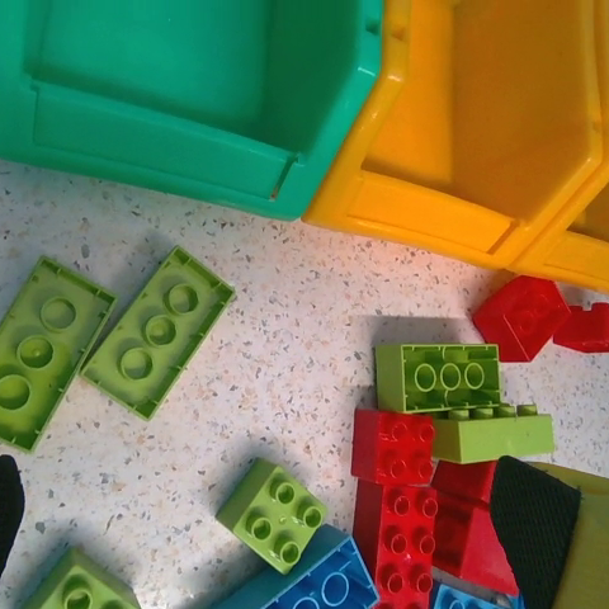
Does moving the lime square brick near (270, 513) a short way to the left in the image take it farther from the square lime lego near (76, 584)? no
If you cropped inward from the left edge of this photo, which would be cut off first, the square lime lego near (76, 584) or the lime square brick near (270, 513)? the square lime lego
